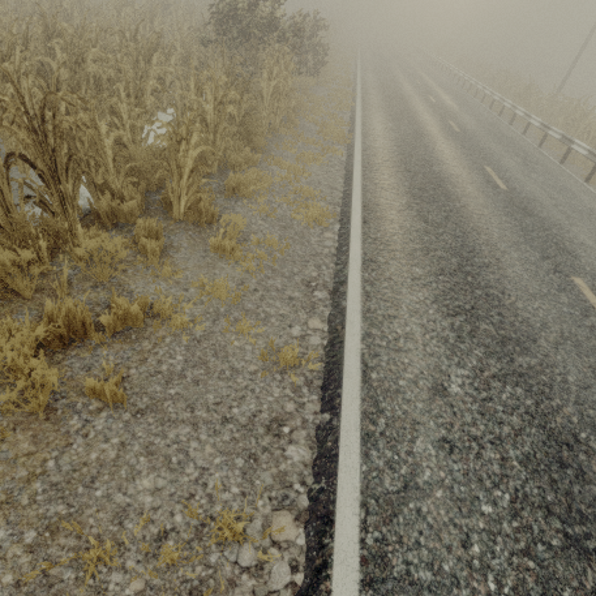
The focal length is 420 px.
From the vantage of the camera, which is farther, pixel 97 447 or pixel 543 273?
pixel 543 273

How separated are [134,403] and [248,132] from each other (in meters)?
7.26

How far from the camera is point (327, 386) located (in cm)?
402

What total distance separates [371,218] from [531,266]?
106 inches

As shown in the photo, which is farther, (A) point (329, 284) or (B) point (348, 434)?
(A) point (329, 284)

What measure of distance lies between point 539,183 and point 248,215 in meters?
8.94

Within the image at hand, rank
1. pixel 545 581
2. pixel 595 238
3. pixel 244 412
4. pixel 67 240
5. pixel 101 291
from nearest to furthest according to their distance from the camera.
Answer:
pixel 545 581 < pixel 244 412 < pixel 101 291 < pixel 67 240 < pixel 595 238

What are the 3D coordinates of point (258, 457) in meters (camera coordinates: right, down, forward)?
(-0.32, 1.28, 3.34)

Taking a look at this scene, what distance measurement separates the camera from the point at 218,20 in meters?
12.9

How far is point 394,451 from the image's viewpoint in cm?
345

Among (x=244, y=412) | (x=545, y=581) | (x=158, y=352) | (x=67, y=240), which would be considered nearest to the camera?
(x=545, y=581)

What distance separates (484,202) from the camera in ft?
29.6

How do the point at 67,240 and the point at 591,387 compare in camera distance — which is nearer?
the point at 591,387

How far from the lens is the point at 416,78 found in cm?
2636

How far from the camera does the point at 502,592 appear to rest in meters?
2.72

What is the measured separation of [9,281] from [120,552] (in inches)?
113

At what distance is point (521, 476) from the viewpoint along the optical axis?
11.4 feet

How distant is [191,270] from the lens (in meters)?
5.18

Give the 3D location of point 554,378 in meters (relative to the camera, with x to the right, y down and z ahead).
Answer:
(2.78, 0.88, 4.58)

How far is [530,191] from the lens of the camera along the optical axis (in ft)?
34.8

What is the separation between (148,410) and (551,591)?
124 inches

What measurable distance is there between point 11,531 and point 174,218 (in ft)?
14.1

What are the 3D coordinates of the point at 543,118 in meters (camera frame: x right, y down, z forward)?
(12.93, -9.50, 22.34)
